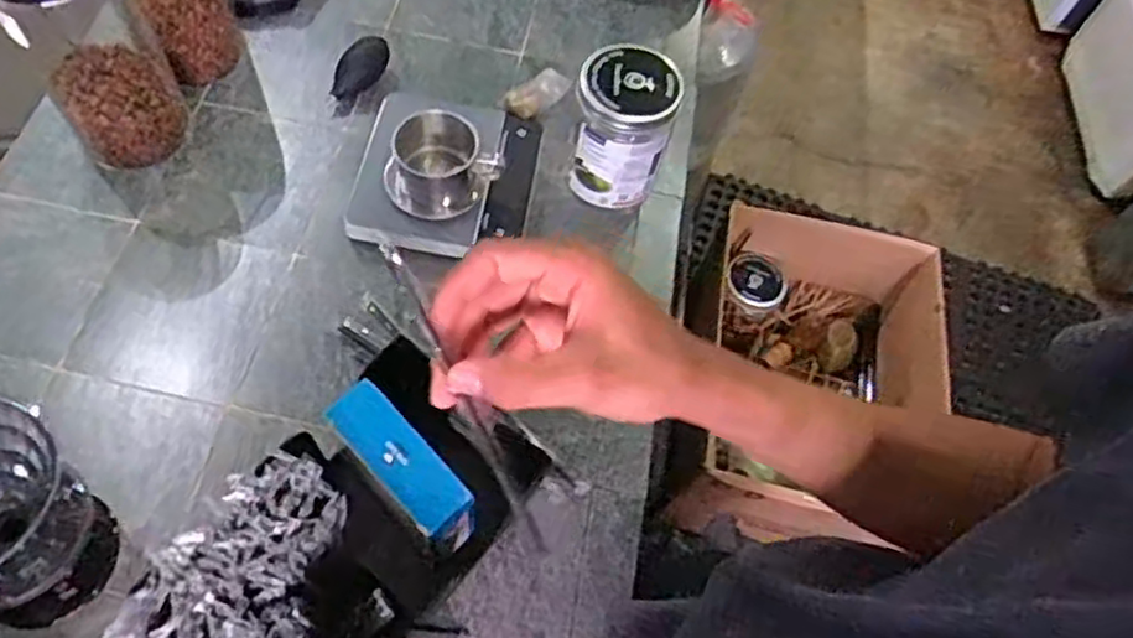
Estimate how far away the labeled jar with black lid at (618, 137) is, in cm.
74.3
